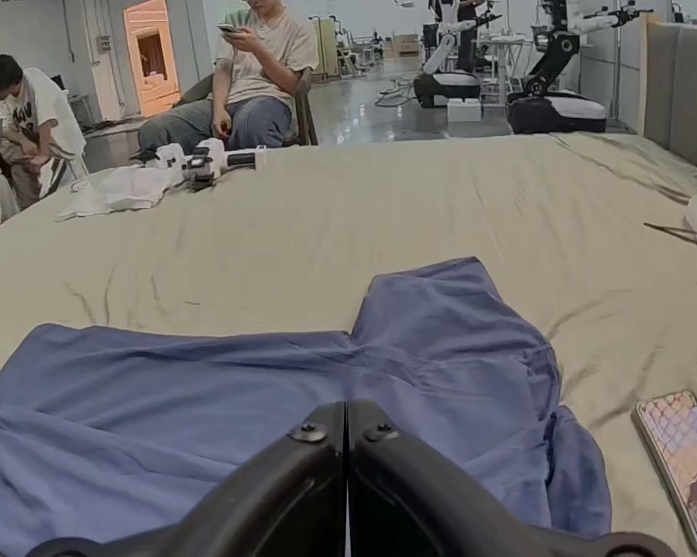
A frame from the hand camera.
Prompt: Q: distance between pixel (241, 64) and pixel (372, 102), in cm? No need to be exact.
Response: Pixel (372, 102) lies at a distance from pixel (241, 64) of about 341 centimetres.

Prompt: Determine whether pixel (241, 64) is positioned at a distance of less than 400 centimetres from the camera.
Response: yep

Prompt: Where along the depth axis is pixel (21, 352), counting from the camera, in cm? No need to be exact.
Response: Pixel (21, 352) is at a depth of 43 centimetres.

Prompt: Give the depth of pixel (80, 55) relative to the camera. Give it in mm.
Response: The distance between the lens and pixel (80, 55) is 5728 millimetres.

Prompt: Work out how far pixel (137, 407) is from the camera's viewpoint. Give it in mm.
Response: Pixel (137, 407) appears at a camera distance of 360 millimetres.

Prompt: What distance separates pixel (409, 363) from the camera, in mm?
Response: The distance from the camera to pixel (409, 363) is 387 millimetres.

